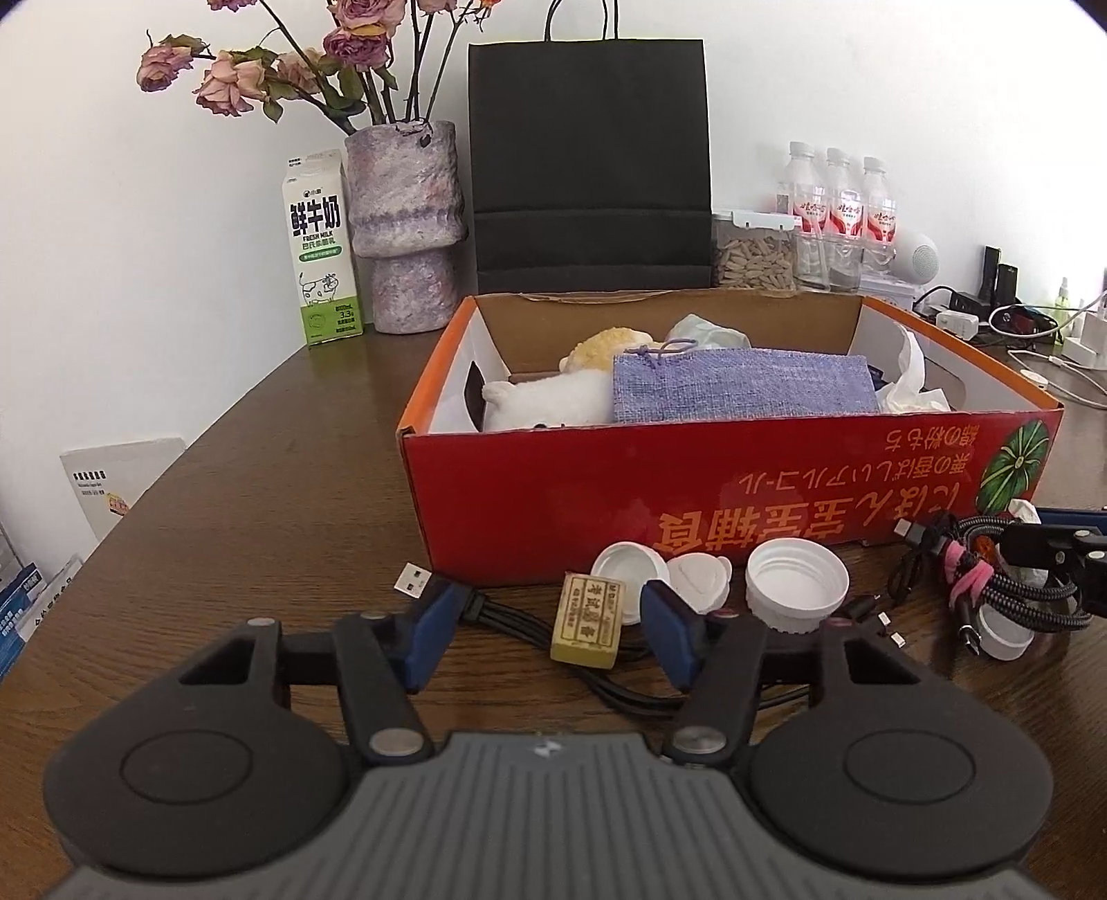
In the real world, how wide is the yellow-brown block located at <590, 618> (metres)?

Approx. 0.022 metres.

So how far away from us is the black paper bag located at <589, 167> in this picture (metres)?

Approx. 0.479 metres.

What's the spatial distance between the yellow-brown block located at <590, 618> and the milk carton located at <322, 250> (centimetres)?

Approx. 54.4 centimetres.

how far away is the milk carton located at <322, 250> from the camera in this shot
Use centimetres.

Approx. 52.5 centimetres.

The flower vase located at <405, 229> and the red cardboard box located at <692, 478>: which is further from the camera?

The flower vase.

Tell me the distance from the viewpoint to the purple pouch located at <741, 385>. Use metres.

Approx. 0.236 metres.

